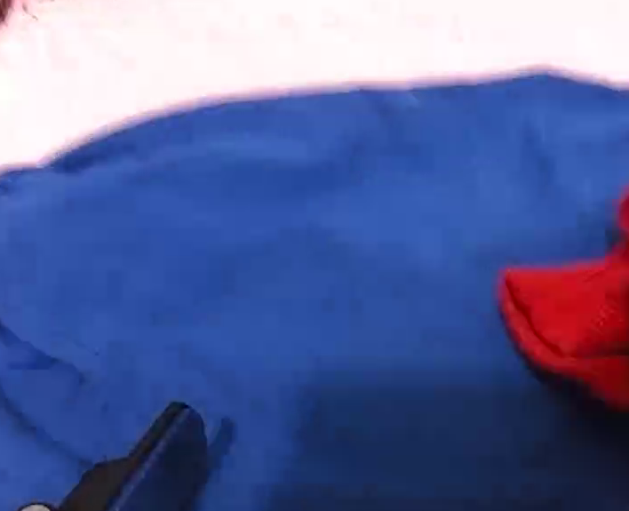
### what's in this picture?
a blue cloth spread over a pale pinkish-white surface, with a bit of red fabric at the right and a dark gripper finger poking in at the bottom left.

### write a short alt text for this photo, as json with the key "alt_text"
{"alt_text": "close-up of blue fabric on a pale surface, with red fabric at the right edge and a dark gripper tip at the lower left"}

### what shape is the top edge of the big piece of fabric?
it's a gently curved, slightly wavy line.

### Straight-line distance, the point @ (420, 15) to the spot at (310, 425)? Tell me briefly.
roughly 273 mm

